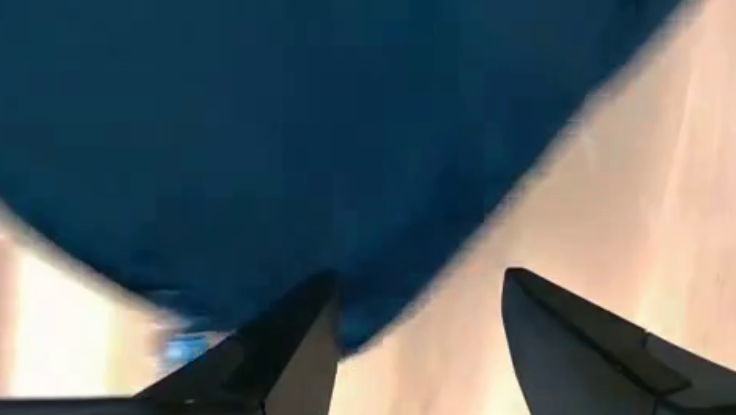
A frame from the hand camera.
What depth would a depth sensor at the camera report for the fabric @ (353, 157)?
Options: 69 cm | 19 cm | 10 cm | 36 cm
19 cm
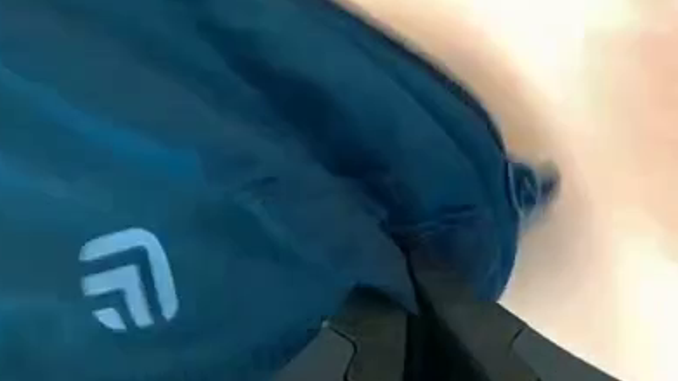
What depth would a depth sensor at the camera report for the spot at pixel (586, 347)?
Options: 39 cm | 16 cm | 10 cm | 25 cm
16 cm
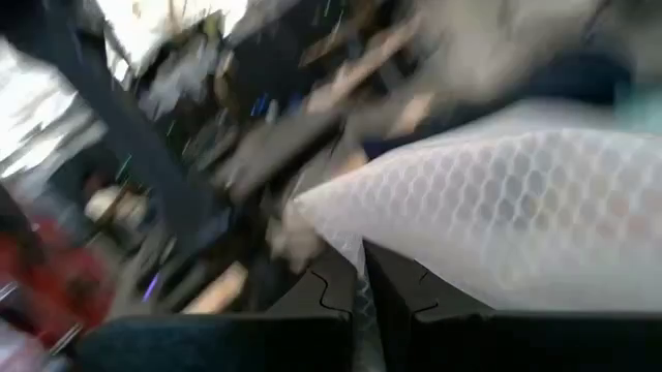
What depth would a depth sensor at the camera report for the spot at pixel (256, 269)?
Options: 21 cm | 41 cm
41 cm
